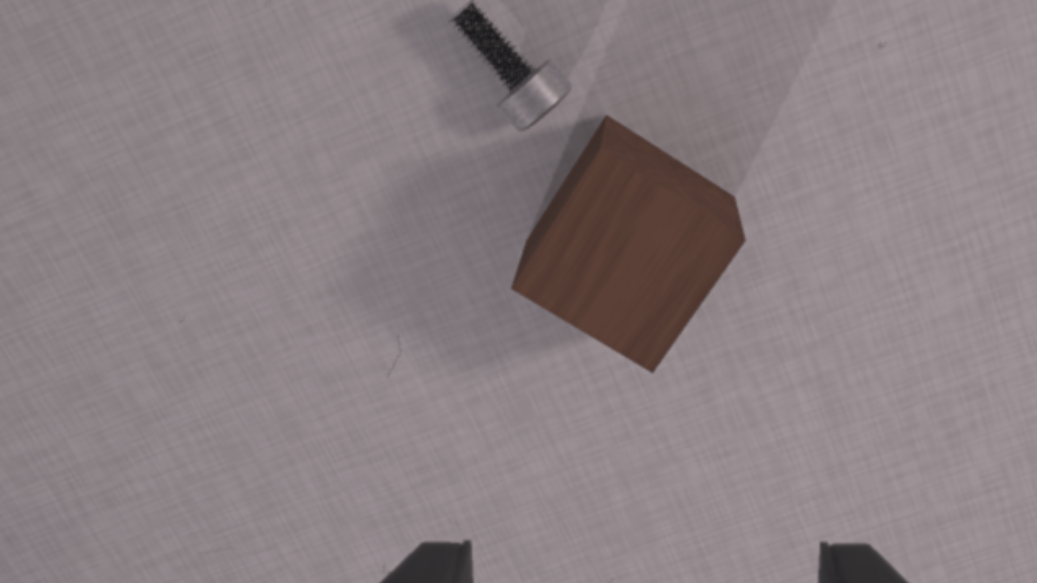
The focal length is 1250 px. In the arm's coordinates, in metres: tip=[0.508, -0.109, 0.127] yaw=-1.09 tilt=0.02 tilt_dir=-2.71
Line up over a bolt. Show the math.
Bolt: at (521, 78)
Going straight down, the gripper lands at: (647, 347)
Error right in the picture ≈ -0.026 m
Error up in the picture ≈ 0.051 m
Picture right, in the arm's axes = (cos(yaw), sin(yaw)) = (cos(-1.09), sin(-1.09)) = (0.462, -0.887)
Picture up, in the arm's axes = (-sin(yaw), cos(yaw)) = (0.887, 0.462)
Move = error right · picture right + error up · picture up = -0.026 · (0.462, -0.887) + 0.051 · (0.887, 0.462) = (0.033, 0.047) m
Goal = tip + move = (0.508, -0.109) + (0.033, 0.047) = (0.541, -0.062) m
Distance to move = √(0.033² + 0.047²) = 0.057 m
Lined up to begin with (within 0.02 m)? 0.057 ≥ 0.02, so no
